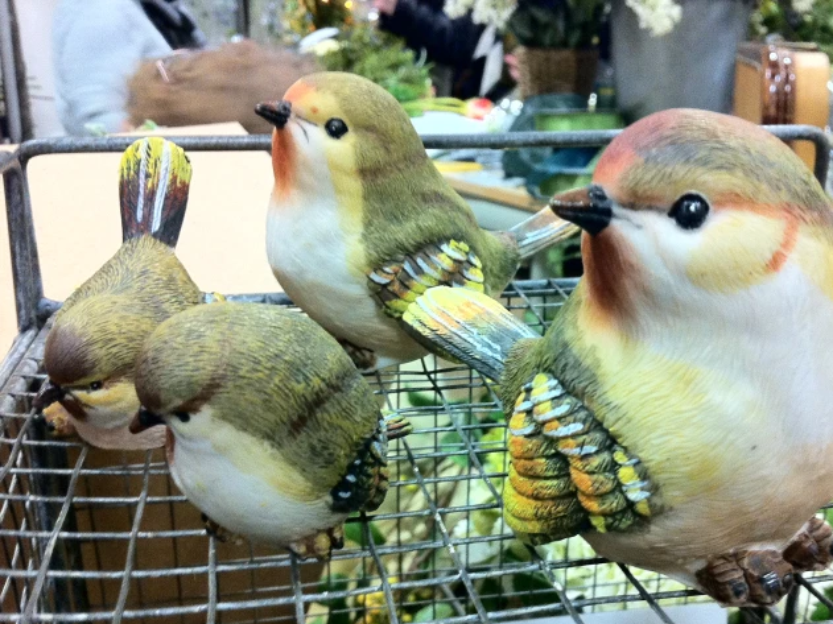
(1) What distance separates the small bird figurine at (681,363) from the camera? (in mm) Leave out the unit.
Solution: 284
